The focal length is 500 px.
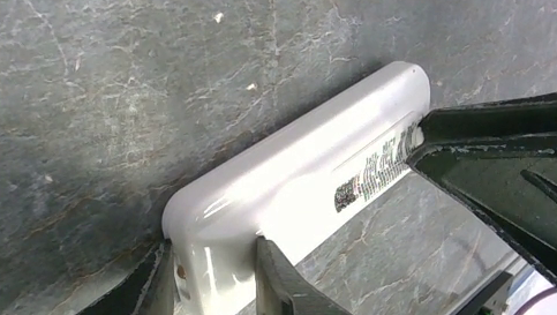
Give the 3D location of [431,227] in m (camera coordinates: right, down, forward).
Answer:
(0.096, 0.045, 0.326)

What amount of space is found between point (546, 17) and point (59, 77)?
14.32 inches

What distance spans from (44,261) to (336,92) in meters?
0.12

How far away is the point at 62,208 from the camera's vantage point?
0.382 feet

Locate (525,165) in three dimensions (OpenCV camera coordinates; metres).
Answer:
(0.083, 0.003, 0.178)

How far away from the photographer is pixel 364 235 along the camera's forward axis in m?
0.25

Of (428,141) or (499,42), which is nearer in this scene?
(428,141)

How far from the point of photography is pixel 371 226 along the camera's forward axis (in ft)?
0.84

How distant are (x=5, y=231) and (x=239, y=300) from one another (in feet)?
0.25

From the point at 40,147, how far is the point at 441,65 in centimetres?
20.9

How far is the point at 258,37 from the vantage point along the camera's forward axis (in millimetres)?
154

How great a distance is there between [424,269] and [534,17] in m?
0.18

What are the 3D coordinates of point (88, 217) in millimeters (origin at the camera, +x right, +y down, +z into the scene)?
(-49, 15, 123)

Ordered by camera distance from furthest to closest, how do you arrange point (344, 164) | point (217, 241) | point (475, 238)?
1. point (475, 238)
2. point (344, 164)
3. point (217, 241)

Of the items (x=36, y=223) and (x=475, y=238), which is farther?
(x=475, y=238)

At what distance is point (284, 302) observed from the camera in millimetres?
94

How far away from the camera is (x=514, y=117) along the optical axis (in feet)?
0.62

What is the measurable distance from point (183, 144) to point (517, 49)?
0.920 feet

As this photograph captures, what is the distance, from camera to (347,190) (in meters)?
0.18

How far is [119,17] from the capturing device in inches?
4.55

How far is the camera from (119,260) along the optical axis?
135 mm

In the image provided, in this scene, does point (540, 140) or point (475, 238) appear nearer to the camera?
point (540, 140)

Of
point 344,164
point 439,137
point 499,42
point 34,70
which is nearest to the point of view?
point 34,70
